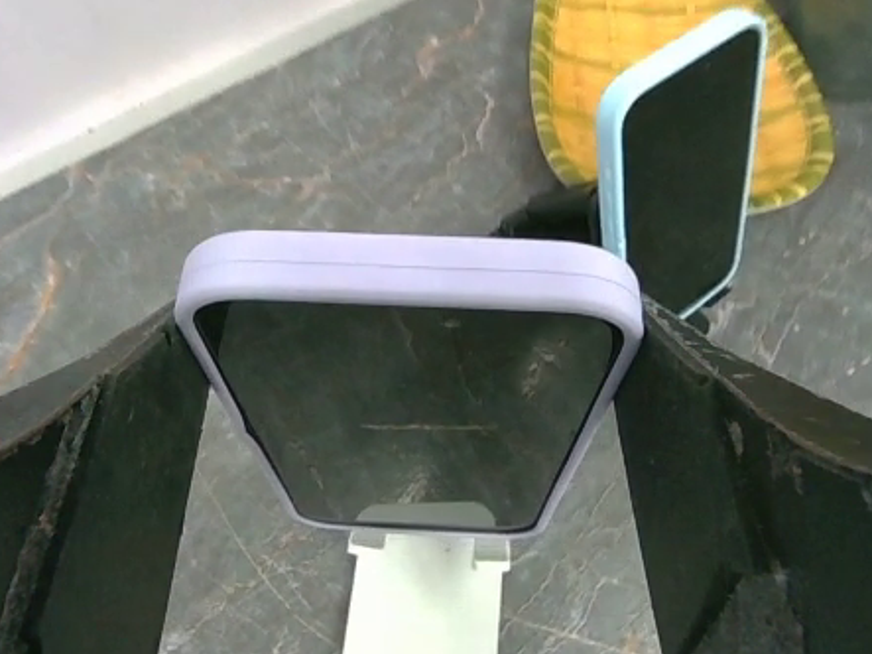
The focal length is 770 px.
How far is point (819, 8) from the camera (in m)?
0.450
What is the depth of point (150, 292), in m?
0.429
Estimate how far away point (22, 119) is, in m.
0.474
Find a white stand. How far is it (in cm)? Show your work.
Pixel: (416, 621)
Opposite edges: (348, 607), (501, 617)
Size in pixels = √((501 - 348)² + (617 - 607)²) = 153 px
Actual size ≈ 6.7 cm
Distance = focal length · actual size / size in pixels = 770 · 6.7 / 153 = 33.7 cm
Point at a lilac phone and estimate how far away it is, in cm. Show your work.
Pixel: (412, 400)
Opposite edges: (214, 390), (610, 403)
Size in pixels = √((610 - 214)² + (403 - 390)²) = 396 px
Actual size ≈ 7.3 cm
Distance = focal length · actual size / size in pixels = 770 · 7.3 / 396 = 14.2 cm
